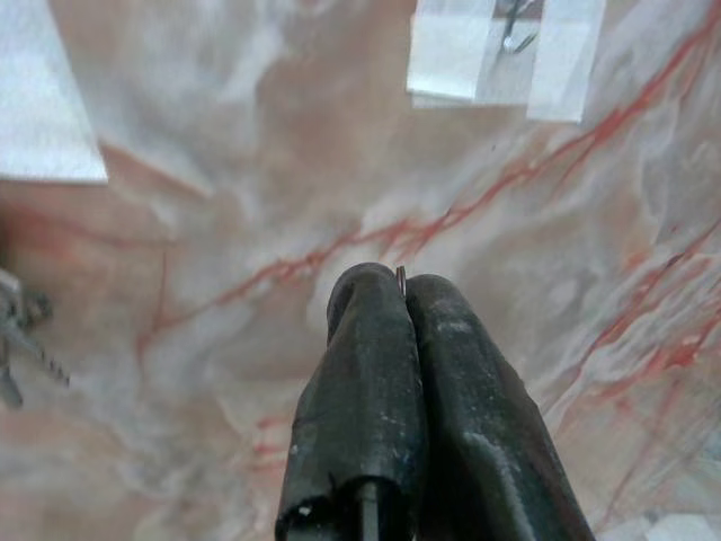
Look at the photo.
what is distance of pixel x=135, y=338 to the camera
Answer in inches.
~8.1 in
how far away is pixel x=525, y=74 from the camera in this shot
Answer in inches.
~8.2 in
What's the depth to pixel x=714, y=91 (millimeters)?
~265 mm
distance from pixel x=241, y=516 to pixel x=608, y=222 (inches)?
~12.3 in
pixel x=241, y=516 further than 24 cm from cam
yes
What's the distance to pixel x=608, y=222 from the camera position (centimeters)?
~28.9 cm
